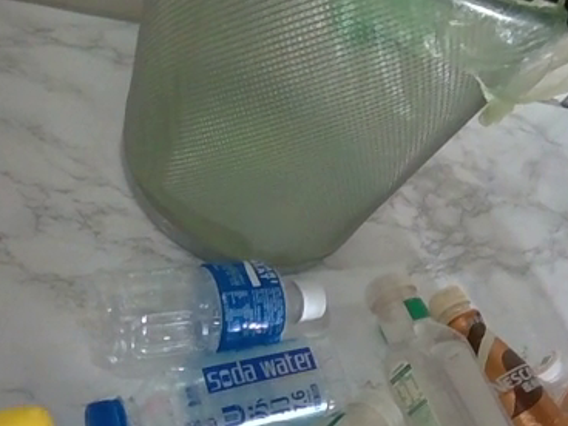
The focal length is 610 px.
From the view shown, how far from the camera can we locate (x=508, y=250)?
2.023ft

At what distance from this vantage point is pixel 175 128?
1.257ft

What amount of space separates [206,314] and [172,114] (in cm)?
12.4

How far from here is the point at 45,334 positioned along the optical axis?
0.39 m

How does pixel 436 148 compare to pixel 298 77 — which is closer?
pixel 298 77

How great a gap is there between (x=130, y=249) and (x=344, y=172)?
0.18m

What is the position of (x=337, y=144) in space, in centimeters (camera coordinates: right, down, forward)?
(3.0, -3.8, 33.8)

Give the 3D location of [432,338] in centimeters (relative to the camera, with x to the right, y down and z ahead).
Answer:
(11.4, 9.6, 45.0)

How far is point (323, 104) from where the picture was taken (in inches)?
12.41

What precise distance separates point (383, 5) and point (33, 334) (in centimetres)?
29.1

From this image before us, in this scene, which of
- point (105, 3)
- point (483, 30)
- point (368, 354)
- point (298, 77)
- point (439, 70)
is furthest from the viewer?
point (105, 3)

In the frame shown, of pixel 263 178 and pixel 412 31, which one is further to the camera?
pixel 263 178

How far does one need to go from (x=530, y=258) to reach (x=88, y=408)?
471 millimetres

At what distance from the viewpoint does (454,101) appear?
1.007 feet

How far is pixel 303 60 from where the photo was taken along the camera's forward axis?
0.30m

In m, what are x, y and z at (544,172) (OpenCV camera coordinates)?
(0.318, -0.050, 0.726)

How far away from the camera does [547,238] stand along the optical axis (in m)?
0.66

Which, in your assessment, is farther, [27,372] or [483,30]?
[27,372]

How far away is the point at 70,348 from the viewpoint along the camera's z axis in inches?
15.45

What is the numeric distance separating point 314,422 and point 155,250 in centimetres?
17.4

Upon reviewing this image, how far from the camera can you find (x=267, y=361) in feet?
1.24

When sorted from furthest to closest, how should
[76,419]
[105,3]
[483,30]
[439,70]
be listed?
1. [105,3]
2. [76,419]
3. [439,70]
4. [483,30]
